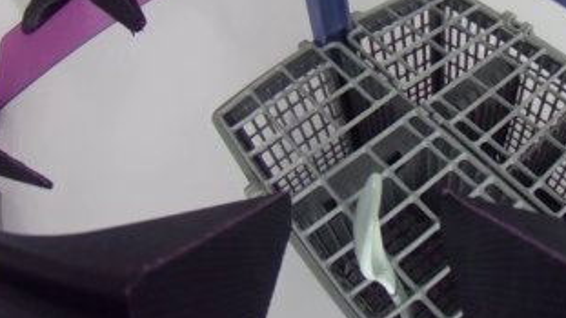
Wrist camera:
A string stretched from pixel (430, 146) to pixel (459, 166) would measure 14 mm.
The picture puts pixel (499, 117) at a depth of 161 mm.
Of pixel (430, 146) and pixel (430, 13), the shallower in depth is pixel (430, 146).
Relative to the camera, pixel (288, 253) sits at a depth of 277 mm.
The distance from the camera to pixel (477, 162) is 141 mm.
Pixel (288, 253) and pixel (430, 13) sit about 177 mm from each other.
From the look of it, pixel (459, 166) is 146 mm from the camera.
